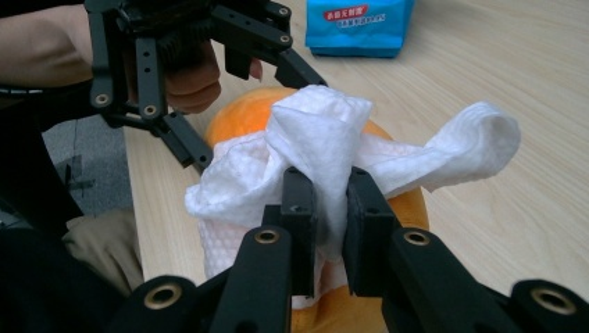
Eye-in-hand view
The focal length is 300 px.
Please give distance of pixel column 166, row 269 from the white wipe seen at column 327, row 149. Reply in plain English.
Roughly 0.183 meters.

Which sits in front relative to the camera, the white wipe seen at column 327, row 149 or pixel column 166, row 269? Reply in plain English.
The white wipe seen at column 327, row 149, I think.

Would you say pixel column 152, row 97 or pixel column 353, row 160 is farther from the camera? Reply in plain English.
It's pixel column 152, row 97.

